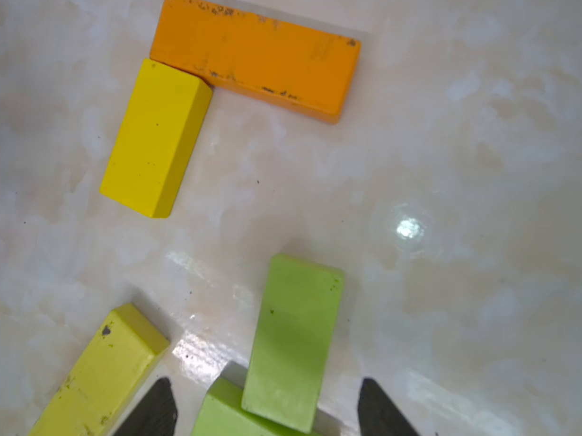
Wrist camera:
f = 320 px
What's your best estimate of how long the long orange block at (279, 62) is (meters)?
=> Around 0.087 metres, longest side.
Checking: how far is the long orange block at (279, 62) from the short yellow block at (127, 345) (meters)?
=> Roughly 0.131 metres in a straight line.
the depth at the long orange block at (279, 62) (meters)?
=> 0.129 metres from the camera.
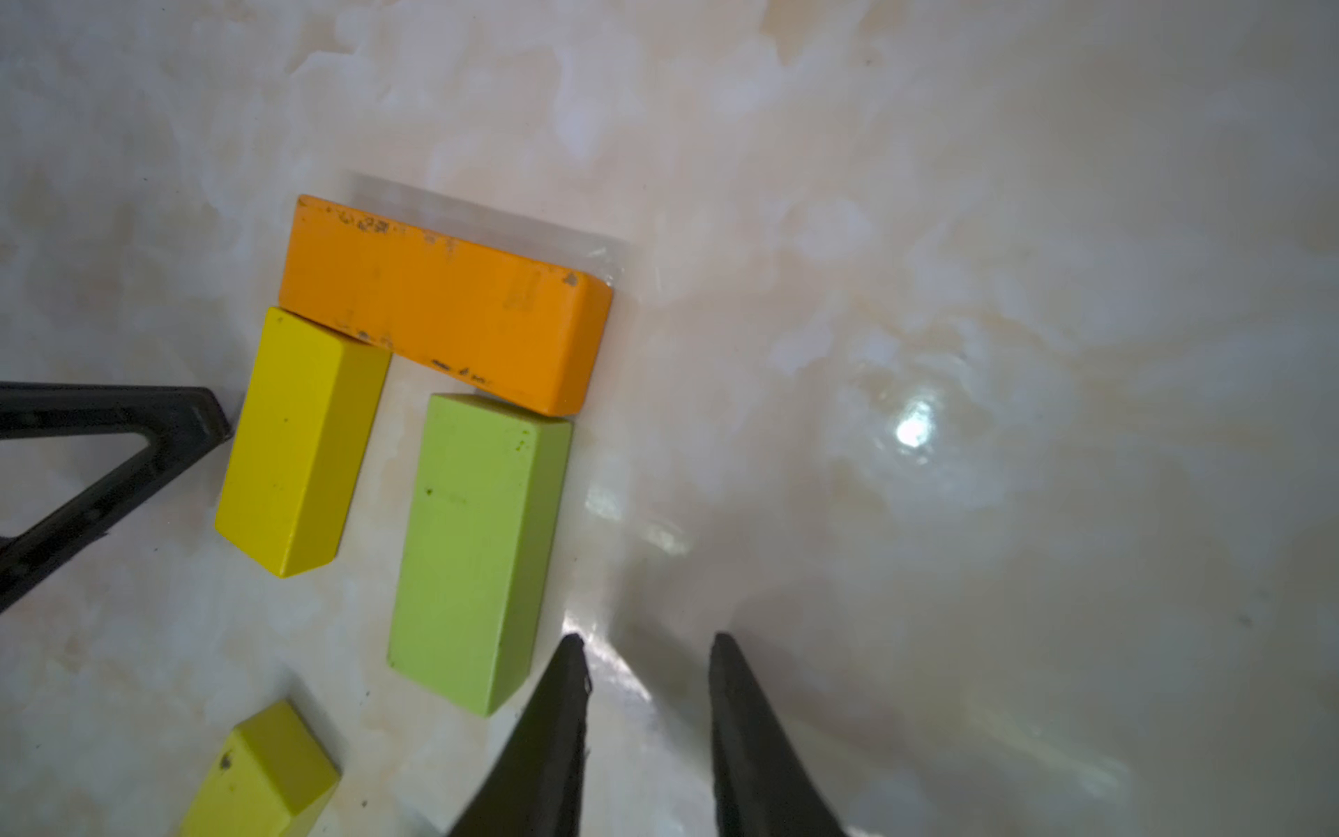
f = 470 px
What's your best estimate of how long the lime green block at (495, 451) is (meters)?
=> Around 0.061 metres, longest side.
Checking: how far is the long orange block at (499, 318) from the lime green block at (495, 451) (meters)?
=> Roughly 0.026 metres in a straight line.
the depth at the lime green block at (495, 451) (meters)?
=> 0.098 metres from the camera.
